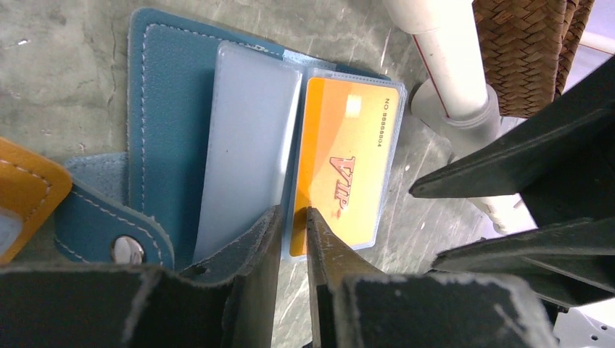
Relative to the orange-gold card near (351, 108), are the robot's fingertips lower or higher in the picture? The robot's fingertips are lower in the picture.
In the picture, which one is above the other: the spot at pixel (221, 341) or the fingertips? The fingertips appear above the spot at pixel (221, 341) in the picture.
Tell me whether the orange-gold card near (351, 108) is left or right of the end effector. The answer is right.
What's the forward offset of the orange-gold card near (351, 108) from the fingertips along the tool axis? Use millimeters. Around 35mm forward.
